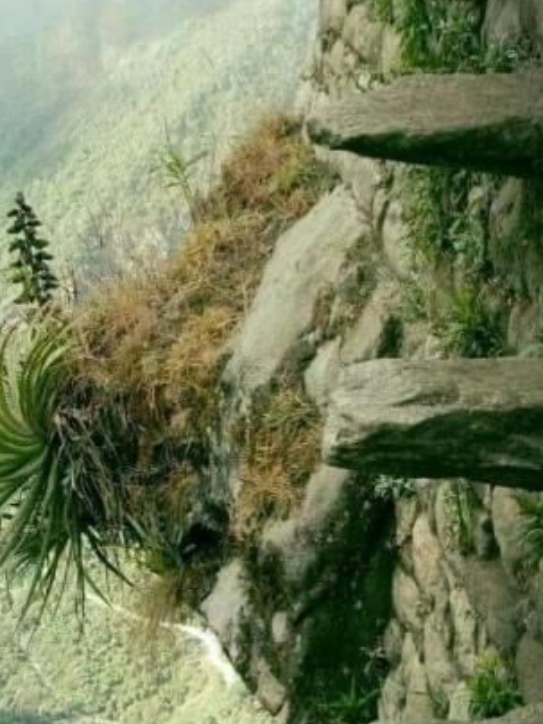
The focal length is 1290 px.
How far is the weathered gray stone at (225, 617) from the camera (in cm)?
418.8
